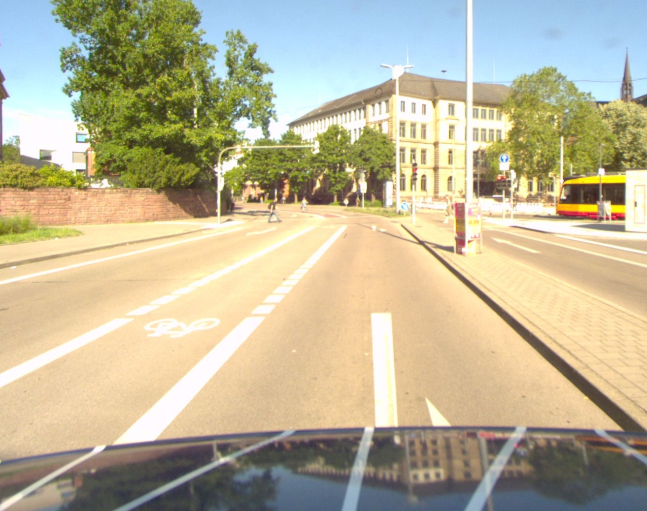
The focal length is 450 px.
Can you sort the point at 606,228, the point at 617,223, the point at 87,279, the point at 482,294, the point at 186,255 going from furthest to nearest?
the point at 617,223 > the point at 606,228 > the point at 186,255 > the point at 87,279 > the point at 482,294

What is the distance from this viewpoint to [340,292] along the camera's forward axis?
8185 millimetres

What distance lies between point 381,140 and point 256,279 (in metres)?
59.8

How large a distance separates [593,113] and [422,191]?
2979 cm

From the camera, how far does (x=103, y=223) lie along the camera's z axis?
29049mm

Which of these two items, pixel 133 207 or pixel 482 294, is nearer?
pixel 482 294

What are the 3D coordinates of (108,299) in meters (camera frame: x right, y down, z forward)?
(-3.77, 0.72, 8.66)

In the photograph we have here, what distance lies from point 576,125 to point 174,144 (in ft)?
170

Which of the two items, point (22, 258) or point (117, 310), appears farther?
point (22, 258)

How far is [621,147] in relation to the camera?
6256 centimetres

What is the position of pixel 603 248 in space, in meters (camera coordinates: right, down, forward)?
(9.47, -0.23, 14.20)

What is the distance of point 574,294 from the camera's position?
23.6 ft

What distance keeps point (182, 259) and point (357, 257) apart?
5309mm

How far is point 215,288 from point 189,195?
2821 cm

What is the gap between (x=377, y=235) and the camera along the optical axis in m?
19.6

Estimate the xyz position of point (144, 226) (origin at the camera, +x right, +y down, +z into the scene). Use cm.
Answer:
(-1052, -191, 2822)

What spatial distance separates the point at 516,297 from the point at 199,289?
5.88m

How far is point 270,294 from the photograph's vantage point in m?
8.37

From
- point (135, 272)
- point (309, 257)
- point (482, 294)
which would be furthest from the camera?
point (309, 257)

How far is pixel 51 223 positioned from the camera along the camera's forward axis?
26.7m

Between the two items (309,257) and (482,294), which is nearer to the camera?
(482,294)

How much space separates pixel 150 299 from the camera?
8.40m

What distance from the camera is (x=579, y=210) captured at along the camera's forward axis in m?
31.9
